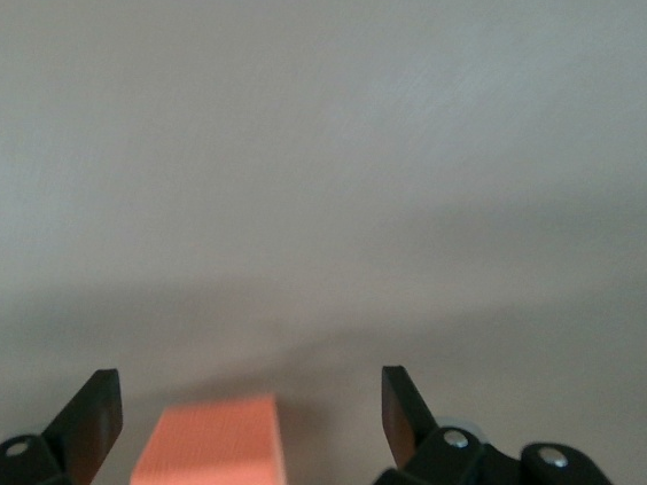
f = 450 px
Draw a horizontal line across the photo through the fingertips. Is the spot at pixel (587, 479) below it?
yes
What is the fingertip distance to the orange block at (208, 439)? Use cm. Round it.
6
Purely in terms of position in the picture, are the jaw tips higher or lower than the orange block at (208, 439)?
higher
